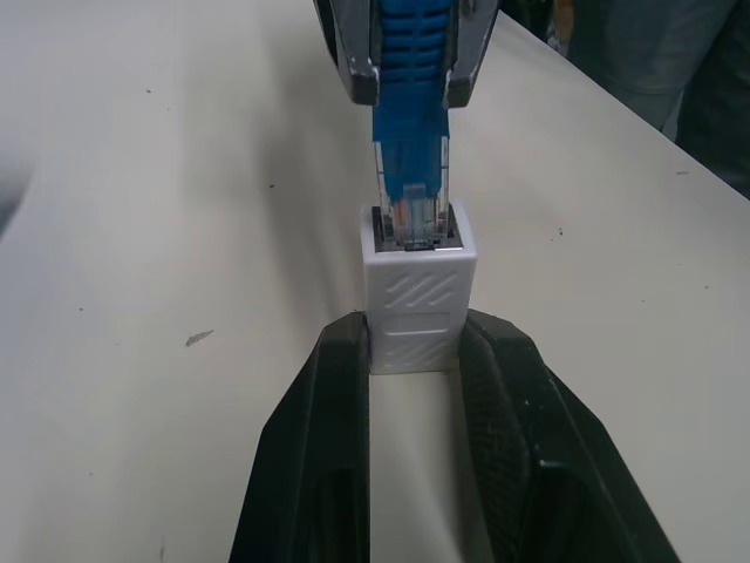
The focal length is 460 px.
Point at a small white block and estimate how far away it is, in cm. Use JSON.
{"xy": [417, 292], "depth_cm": 8.7}
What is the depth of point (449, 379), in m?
0.103
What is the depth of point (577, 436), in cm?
6.2
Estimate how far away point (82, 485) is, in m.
0.091
